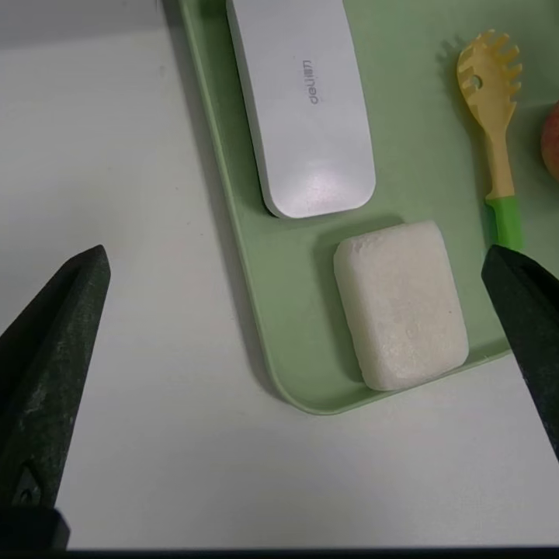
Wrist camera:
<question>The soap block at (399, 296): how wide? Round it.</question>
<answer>6 centimetres.</answer>
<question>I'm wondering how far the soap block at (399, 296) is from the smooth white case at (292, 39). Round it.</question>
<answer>14 centimetres.</answer>
